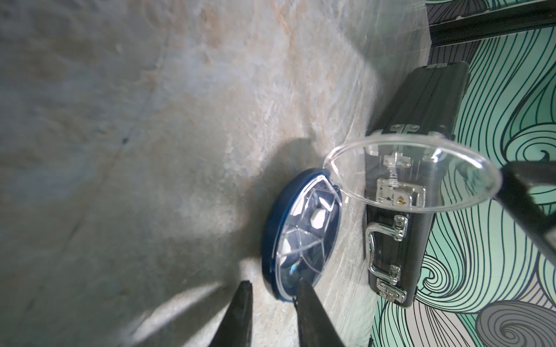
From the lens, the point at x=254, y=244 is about 4.1 in away.
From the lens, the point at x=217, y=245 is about 3.4 in away.
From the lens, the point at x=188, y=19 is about 2.5 in away.
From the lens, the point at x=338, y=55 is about 5.4 in away.
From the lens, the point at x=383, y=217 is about 9.0 in away.
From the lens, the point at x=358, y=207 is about 8.7 in away.
